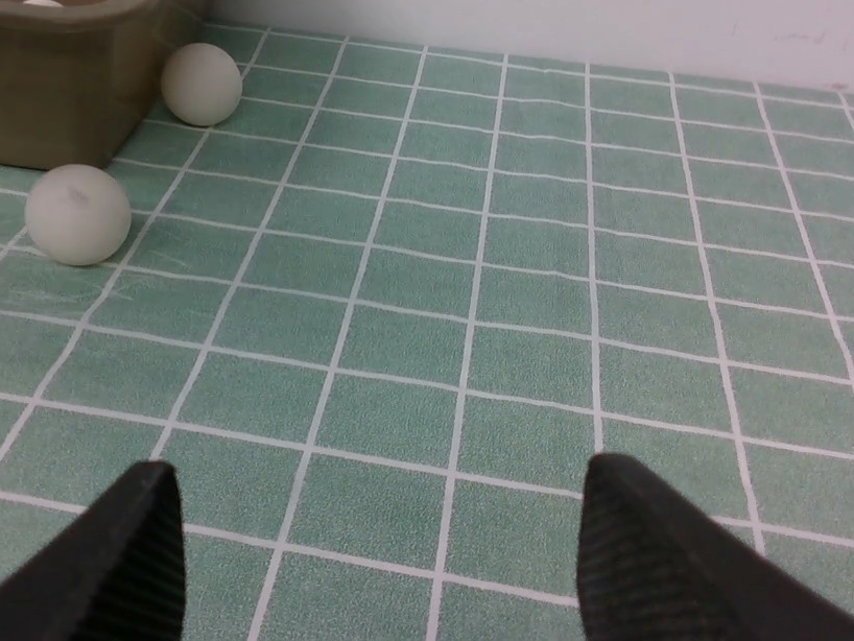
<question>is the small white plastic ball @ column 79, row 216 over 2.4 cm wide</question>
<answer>Yes</answer>
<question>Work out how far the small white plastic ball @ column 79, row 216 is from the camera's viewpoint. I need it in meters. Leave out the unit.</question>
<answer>0.356</answer>
